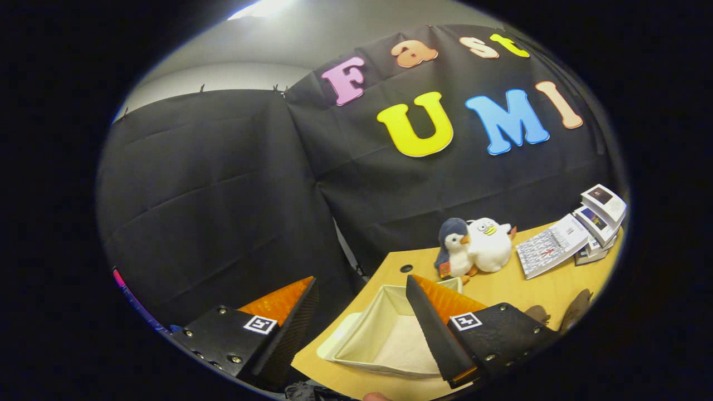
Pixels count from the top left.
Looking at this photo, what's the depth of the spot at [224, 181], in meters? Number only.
0.58
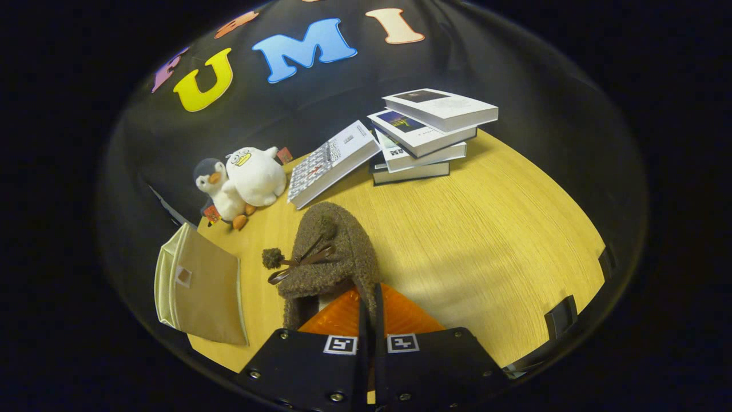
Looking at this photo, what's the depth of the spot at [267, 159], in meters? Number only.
0.45
